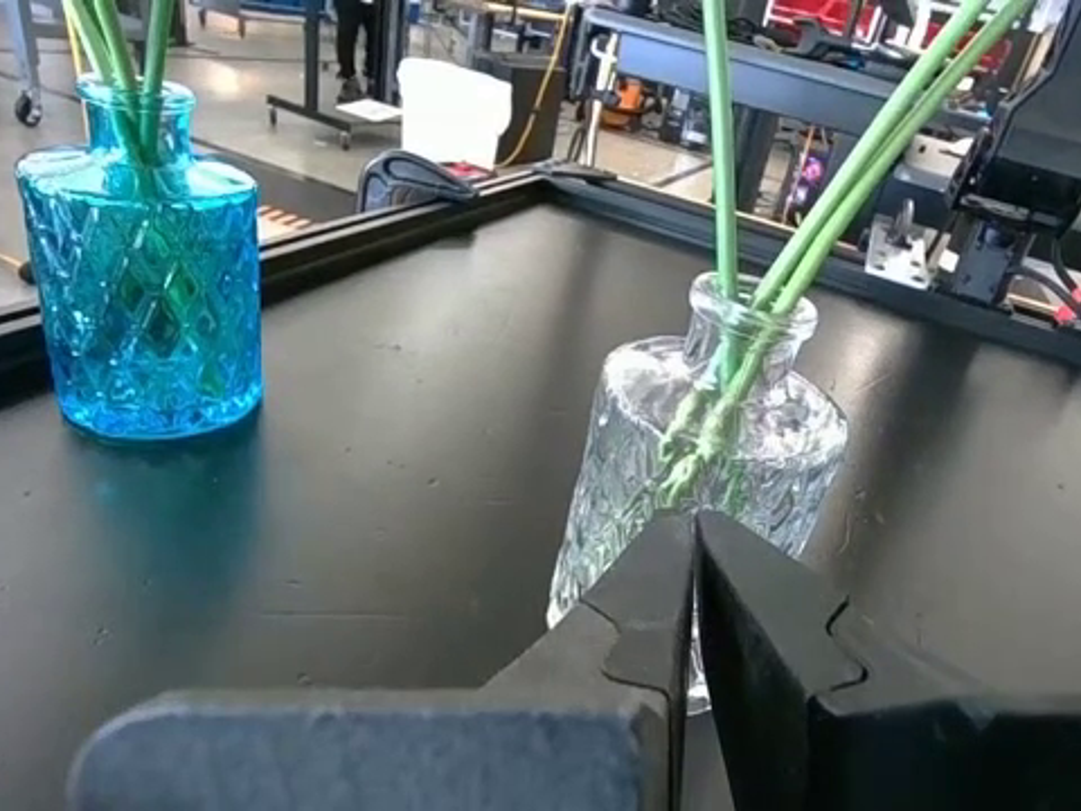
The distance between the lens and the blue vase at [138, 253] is 21.8 centimetres.
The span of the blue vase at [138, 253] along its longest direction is 10.5 centimetres.
